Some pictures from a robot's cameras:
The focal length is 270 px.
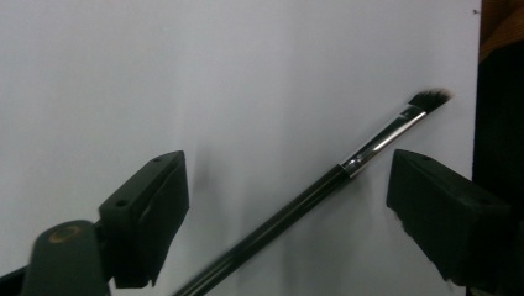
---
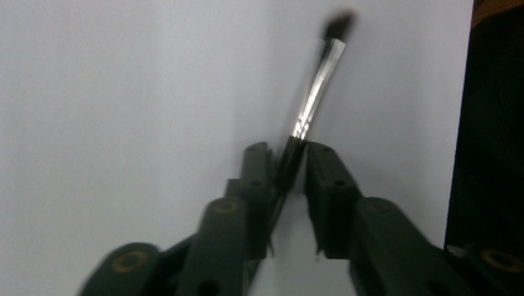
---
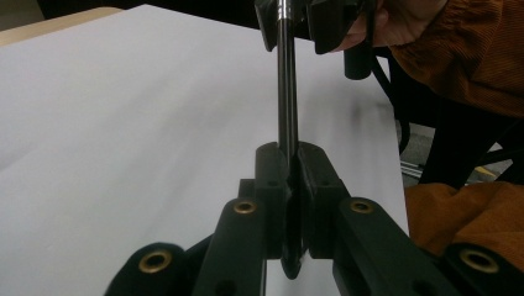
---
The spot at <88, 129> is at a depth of 242 millimetres.
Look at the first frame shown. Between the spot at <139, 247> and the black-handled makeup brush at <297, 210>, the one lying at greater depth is the black-handled makeup brush at <297, 210>.
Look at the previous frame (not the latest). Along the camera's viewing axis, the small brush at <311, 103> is 109 millimetres out.
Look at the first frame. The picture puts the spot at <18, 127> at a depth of 116 millimetres.
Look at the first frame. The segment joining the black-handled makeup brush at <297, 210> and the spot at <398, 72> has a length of 76 millimetres.
